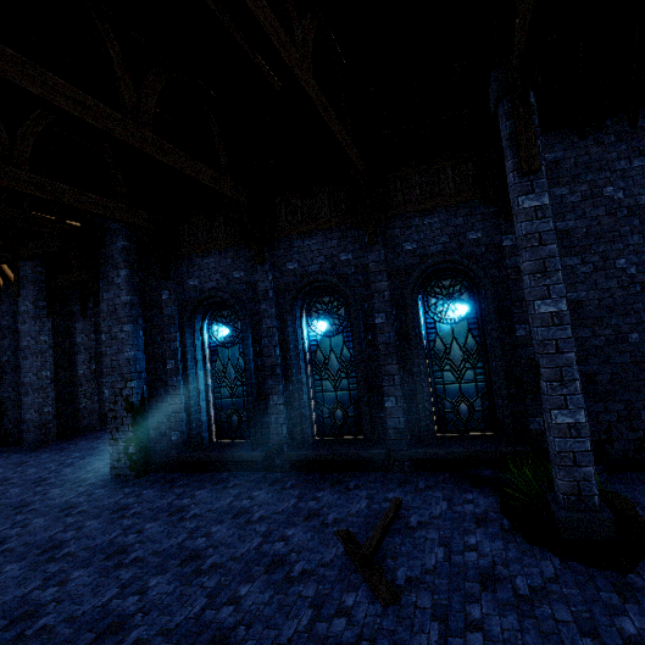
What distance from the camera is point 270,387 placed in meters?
10.1

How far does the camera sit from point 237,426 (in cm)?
1096

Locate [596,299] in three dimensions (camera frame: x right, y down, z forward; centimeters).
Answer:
(560, -49, 768)

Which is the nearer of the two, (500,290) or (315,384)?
(500,290)

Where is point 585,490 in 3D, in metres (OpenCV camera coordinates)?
(3.68, 2.32, 5.43)

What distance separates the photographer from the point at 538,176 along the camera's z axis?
553cm

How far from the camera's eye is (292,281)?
993cm

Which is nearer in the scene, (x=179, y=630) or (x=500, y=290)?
(x=179, y=630)

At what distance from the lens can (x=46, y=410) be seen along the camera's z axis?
1719cm

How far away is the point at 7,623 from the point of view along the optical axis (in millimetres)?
5633

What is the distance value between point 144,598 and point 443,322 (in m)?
7.31

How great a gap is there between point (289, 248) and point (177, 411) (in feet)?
17.9

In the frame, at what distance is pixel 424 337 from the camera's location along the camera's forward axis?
922 cm

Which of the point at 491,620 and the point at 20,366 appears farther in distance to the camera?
the point at 20,366

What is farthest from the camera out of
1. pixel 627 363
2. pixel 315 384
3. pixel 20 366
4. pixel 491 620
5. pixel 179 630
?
pixel 20 366

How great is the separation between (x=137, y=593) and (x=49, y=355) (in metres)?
14.9

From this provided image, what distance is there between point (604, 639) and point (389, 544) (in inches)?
113

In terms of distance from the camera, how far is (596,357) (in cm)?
771

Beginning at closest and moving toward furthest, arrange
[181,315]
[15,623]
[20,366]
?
1. [15,623]
2. [181,315]
3. [20,366]

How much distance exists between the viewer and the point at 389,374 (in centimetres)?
907

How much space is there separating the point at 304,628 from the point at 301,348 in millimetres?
5954

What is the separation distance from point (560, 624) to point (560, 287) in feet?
13.2

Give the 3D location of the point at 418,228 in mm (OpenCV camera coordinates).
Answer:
(2255, -2205, 8845)
